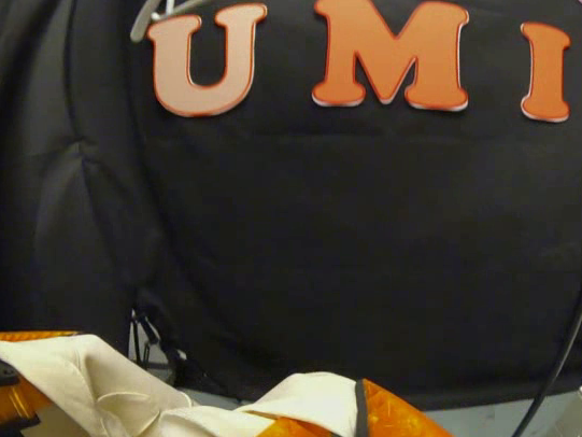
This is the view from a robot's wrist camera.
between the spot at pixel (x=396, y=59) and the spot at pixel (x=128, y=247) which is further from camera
The spot at pixel (x=128, y=247)

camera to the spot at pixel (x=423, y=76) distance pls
704mm

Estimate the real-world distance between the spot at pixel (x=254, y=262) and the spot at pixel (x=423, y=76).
680mm

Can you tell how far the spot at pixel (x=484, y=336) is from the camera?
881mm

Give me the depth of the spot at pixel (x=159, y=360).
1109mm

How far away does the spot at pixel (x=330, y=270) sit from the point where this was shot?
881mm

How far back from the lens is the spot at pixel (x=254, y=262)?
907mm

